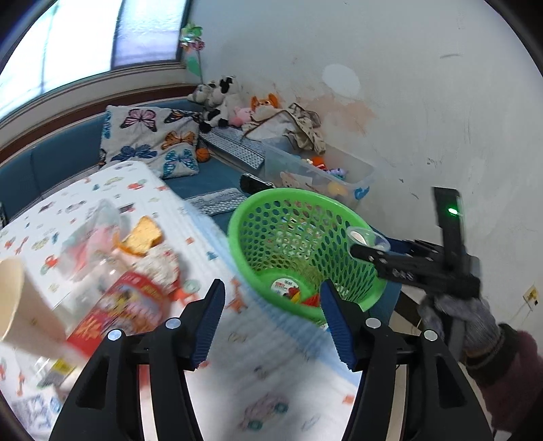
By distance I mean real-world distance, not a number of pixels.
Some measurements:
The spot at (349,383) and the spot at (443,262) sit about 15.9 cm from each other.
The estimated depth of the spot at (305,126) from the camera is 85.5 cm.
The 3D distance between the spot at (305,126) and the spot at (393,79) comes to 46.6 cm.
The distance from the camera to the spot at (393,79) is 56.0 cm.
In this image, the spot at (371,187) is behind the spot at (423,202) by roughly 15.0 cm.
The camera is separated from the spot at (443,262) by 15.7 cm.
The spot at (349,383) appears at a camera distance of 16.6 cm.
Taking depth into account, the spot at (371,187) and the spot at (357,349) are 92.1 cm apart.
